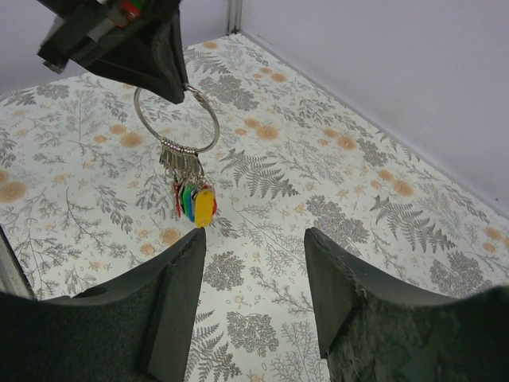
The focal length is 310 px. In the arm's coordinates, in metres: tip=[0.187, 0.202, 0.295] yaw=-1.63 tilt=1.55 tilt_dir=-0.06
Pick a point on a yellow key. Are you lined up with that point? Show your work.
Yellow key: at (203, 206)
Spot straight below the gripper: (225, 360)
Error right in the picture: about -0.041 m
Error up in the picture: about 0.137 m
Picture right, in the arm's axes = (cos(yaw), sin(yaw)) = (cos(-1.63), sin(-1.63)) = (-0.059, -0.998)
Picture up, in the arm's axes = (-sin(yaw), cos(yaw)) = (0.998, -0.059)
Move = error right * picture right + error up * picture up = -0.041 * (-0.059, -0.998) + 0.137 * (0.998, -0.059) = (0.139, 0.033) m
Goal = tip + move = (0.187, 0.202) + (0.139, 0.033) = (0.326, 0.235) m
Length of the move = sqrt(0.139^2 + 0.033^2) = 0.143 m
Lined up (within 0.02 m)? 0.143 >= 0.02, so no
